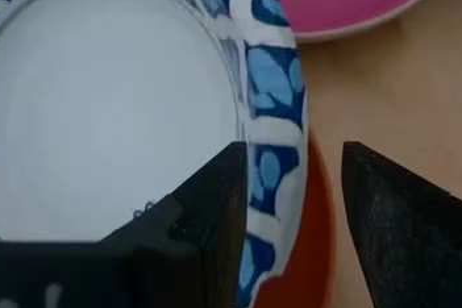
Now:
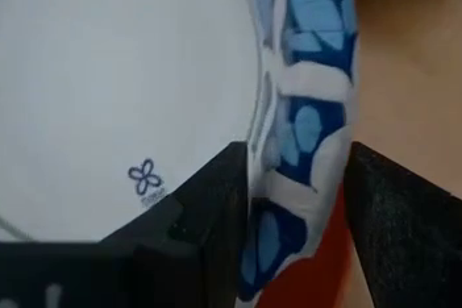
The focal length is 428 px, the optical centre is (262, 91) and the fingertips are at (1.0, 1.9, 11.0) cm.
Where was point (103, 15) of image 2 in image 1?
[103, 78]
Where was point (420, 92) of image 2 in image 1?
[387, 125]
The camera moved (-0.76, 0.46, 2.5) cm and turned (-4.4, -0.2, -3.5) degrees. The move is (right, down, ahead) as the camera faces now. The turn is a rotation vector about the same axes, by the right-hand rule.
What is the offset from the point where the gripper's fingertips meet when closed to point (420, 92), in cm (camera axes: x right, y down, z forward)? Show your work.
Same point in image 1: (387, 125)
Lens distortion: small
Without the rotation = (387, 125) rotated by (4.4, 0.2, 3.5) degrees = (387, 100)
Disparity in x = 387 - 420 = -33 px
Pixels from centre = 387 - 262 = 125 px
Depth = (focal length * move right - pixels from centre * move ahead) / disparity = (428 * (-0.76) - 125 * 2.5) / (-33) = (-325.28 - 312.5) / (-33) = -637.78 / (-33) = 19.3 cm
Right of the camera = (x - centre x) * depth / focal length = (420 - 262) * 19.3 / 428 = 7.1 cm
Down from the camera = (y - centre y) * depth / focal length = (92 - 91) * 19.3 / 428 = 0.0 cm
Offset = (right, down, depth) - fingertips = (7.1, 0.0, 19.3) - (1.0, 1.9, 11.0) = (6.1, -1.9, 8.3) cm
Is that point where the fingertips would close? no
